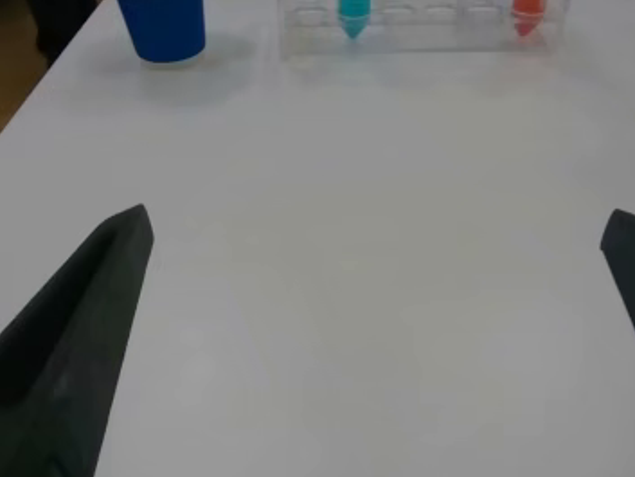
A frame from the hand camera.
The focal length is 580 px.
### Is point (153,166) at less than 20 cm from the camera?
no

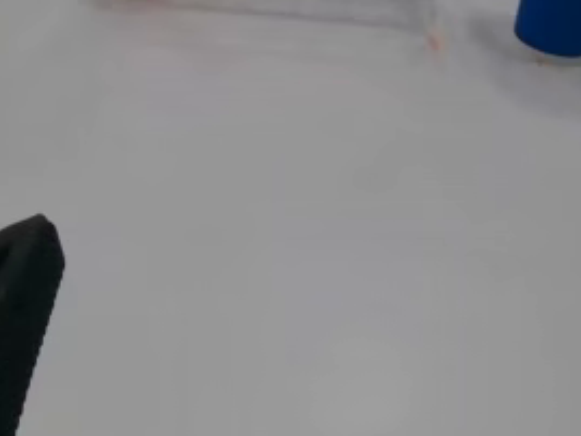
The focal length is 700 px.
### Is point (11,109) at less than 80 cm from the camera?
yes

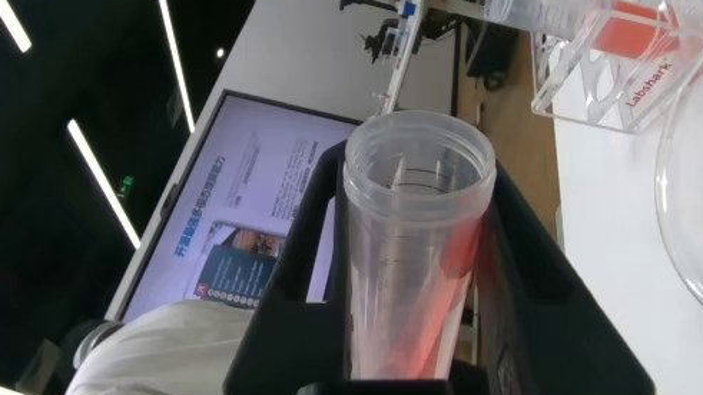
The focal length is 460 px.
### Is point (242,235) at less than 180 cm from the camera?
no

